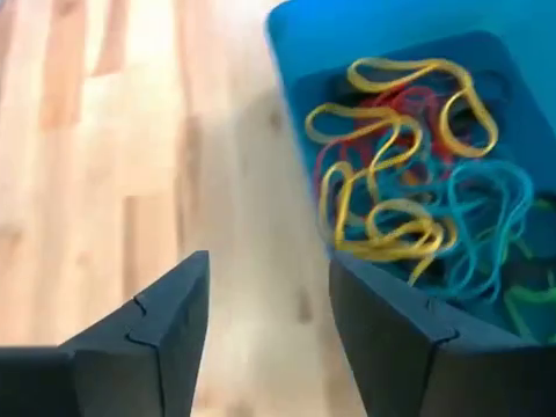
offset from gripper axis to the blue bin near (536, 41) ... 0.193 meters right, then 0.072 meters up
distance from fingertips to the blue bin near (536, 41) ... 0.277 meters
